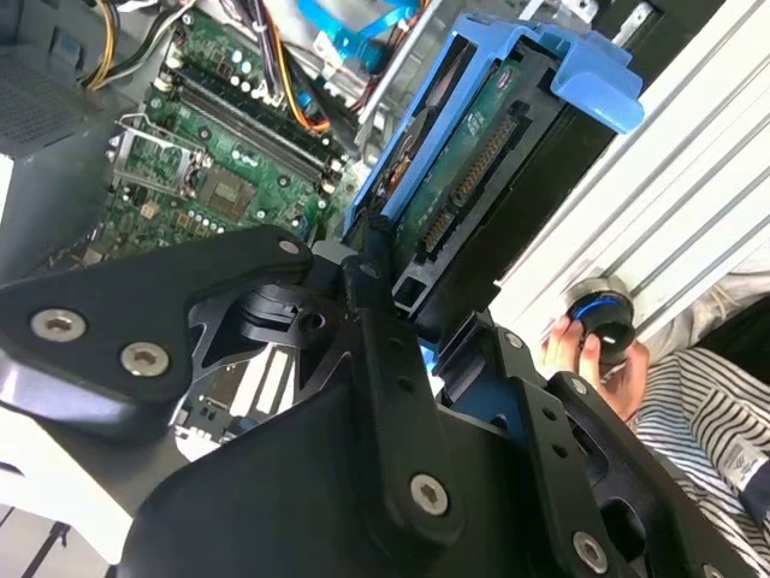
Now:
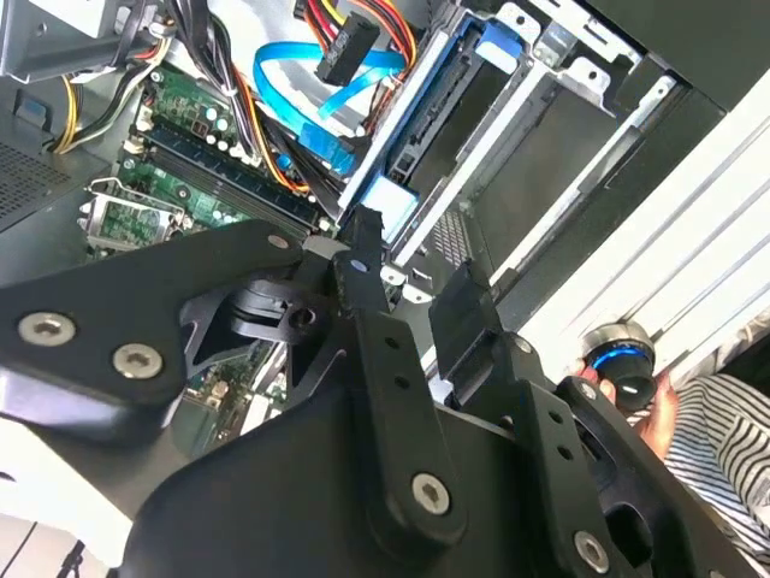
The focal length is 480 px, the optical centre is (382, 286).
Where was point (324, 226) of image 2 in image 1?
[335, 167]
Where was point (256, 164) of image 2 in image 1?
[277, 104]
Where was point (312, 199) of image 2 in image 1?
[326, 141]
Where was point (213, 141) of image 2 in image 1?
[237, 82]
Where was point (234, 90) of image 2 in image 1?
[264, 26]
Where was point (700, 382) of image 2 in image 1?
[677, 356]
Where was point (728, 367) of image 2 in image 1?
[703, 341]
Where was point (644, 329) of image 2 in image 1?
[624, 283]
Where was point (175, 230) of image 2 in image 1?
[195, 169]
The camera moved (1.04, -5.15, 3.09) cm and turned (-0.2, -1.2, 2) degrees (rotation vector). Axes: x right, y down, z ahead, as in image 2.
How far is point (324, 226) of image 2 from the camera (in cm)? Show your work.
Same point in image 1: (335, 167)
Lens distortion: small
Corrected for the turn = (335, 167) rotated by (0.2, 1.2, -2) degrees = (341, 167)
Shift in y = 167 - 226 = -59 px
Pixels from centre = 167 - 286 = -119 px
Depth = (focal length * move down - pixels from centre * move ahead) / shift = (480 * (-5.15) - (-119) * 3.09) / (-59) = (-2472 - (-367.71)) / (-59) = -2104.29 / (-59) = 35.7 cm
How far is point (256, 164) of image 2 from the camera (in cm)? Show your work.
Same point in image 1: (277, 104)
Lens distortion: small
Corrected for the turn = (277, 104) rotated by (0.2, 1.2, -2) degrees = (281, 106)
Shift in y = 106 - 164 = -58 px
Pixels from centre = 106 - 286 = -180 px
Depth = (focal length * move down - pixels from centre * move ahead) / shift = (480 * (-5.15) - (-180) * 3.09) / (-58) = (-2472 - (-556.2)) / (-58) = -1915.8 / (-58) = 33.0 cm
